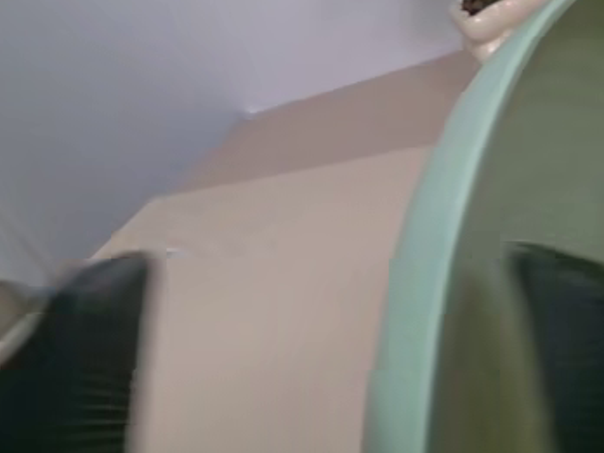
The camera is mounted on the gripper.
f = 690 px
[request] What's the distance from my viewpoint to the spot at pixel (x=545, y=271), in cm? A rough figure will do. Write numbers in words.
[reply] Nine centimetres.
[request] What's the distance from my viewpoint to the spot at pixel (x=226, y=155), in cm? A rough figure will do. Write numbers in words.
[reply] Eighty-nine centimetres.
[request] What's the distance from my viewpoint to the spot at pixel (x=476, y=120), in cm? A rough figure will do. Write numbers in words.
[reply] Ten centimetres.
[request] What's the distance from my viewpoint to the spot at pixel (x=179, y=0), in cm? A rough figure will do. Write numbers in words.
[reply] Eighty-nine centimetres.
